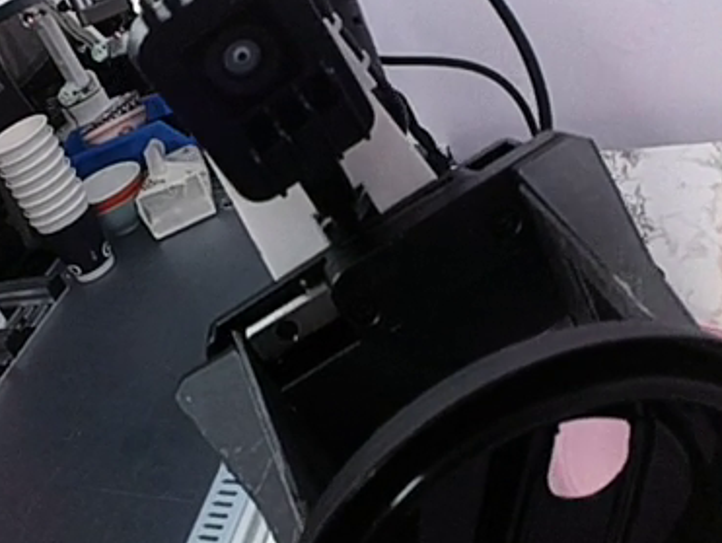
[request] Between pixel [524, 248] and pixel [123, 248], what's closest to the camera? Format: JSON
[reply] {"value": "pixel [524, 248]"}
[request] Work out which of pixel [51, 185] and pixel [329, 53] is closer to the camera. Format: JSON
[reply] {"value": "pixel [329, 53]"}
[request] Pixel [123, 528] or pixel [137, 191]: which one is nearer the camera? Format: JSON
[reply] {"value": "pixel [123, 528]"}
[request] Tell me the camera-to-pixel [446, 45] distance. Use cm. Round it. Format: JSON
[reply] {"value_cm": 77}
